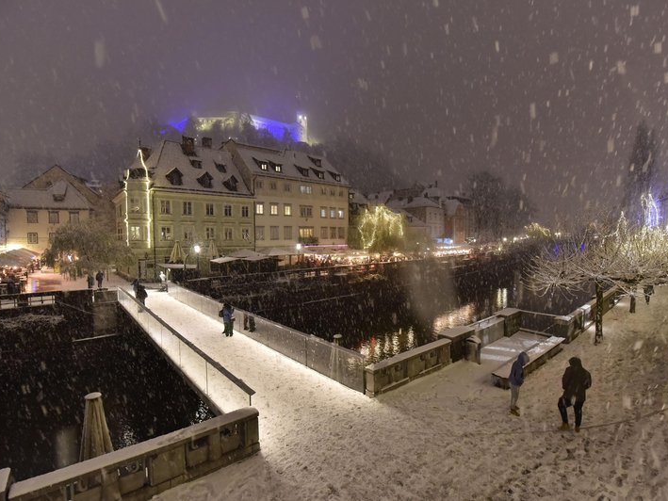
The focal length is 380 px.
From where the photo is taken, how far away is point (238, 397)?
992 centimetres

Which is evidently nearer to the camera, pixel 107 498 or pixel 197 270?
pixel 107 498

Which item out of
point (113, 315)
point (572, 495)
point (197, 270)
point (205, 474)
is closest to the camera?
point (572, 495)

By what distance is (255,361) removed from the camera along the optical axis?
13.9 meters

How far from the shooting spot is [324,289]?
3518cm

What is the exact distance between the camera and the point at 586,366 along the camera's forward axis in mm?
11954

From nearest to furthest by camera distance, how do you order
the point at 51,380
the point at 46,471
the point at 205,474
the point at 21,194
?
the point at 205,474 → the point at 46,471 → the point at 51,380 → the point at 21,194

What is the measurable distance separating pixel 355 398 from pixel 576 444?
16.8 feet

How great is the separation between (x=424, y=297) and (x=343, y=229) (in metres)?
19.1

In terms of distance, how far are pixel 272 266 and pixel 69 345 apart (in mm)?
17651

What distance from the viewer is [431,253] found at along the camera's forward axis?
5747 centimetres

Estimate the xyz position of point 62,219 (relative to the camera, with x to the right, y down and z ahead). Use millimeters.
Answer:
(-32863, -3711, 47641)

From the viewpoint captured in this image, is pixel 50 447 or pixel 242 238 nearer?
pixel 50 447

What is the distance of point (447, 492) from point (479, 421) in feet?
8.98

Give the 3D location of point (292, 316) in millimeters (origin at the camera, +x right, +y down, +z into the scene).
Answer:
(-3225, 5216, 30153)

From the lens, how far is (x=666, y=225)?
23797mm

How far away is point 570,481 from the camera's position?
6.26 m

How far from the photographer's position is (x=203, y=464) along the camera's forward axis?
23.6 feet

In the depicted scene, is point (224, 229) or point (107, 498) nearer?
point (107, 498)

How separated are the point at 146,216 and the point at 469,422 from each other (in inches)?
1477

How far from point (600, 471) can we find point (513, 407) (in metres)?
2.49

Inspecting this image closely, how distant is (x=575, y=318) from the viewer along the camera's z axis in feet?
51.1

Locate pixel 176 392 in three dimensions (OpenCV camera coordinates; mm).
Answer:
(-6321, 5714, 15647)
